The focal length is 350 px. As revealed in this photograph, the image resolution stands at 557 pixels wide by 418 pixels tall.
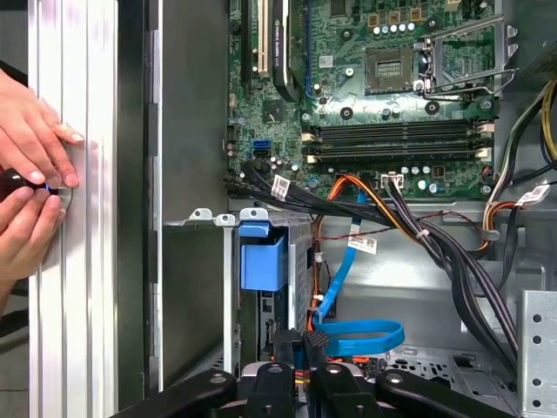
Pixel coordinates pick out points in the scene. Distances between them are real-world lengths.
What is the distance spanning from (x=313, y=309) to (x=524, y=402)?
0.139 metres

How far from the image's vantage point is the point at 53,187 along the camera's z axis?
1.362 ft

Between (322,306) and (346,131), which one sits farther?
(346,131)

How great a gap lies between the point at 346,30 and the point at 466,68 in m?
0.113

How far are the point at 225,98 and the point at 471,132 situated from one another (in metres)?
0.232

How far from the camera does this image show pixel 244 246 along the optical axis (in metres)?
0.203

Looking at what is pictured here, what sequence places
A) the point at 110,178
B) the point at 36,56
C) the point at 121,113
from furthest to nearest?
the point at 36,56
the point at 110,178
the point at 121,113

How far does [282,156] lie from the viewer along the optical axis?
343 mm

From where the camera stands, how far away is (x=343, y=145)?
0.324 m

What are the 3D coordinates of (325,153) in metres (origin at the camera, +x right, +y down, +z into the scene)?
(0.045, -0.056, 0.323)

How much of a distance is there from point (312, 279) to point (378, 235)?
99 mm

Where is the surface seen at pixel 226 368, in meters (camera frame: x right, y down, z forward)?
(-0.031, 0.095, 0.211)

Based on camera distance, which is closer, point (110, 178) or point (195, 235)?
point (195, 235)

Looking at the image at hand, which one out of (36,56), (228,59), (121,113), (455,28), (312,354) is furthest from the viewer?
(36,56)

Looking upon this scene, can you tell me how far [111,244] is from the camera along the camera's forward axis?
0.419 meters

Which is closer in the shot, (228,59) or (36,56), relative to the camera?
(228,59)

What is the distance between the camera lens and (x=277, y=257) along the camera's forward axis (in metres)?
0.200

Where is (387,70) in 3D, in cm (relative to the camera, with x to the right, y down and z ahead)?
(10.2, -13.3, 31.7)

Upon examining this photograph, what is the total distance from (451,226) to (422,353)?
12.3 cm

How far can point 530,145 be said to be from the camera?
11.57 inches

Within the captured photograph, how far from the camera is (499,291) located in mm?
236

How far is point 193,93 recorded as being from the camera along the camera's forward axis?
0.278 meters

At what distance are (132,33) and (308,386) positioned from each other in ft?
0.698
